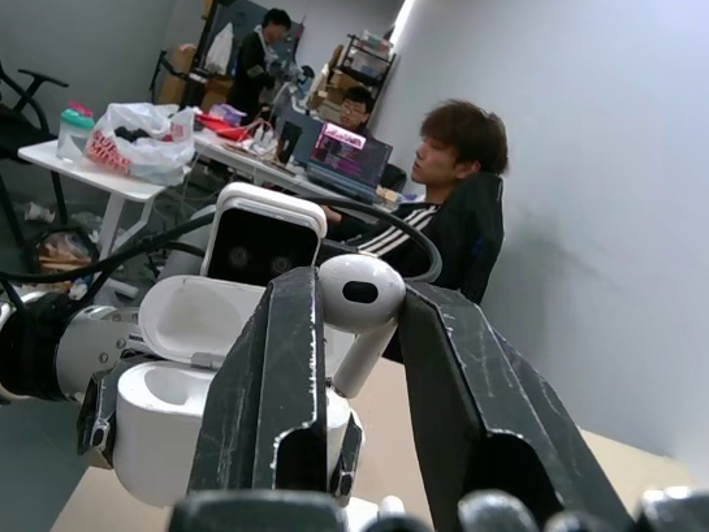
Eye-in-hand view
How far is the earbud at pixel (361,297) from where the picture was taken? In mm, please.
100 millimeters.
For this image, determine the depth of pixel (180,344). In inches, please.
6.6 inches.
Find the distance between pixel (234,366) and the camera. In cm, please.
6.7 centimeters.
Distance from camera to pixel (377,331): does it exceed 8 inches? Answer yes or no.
No.
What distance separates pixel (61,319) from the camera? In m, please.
0.273 meters.
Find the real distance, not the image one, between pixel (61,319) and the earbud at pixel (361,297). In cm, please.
23.7 centimeters.
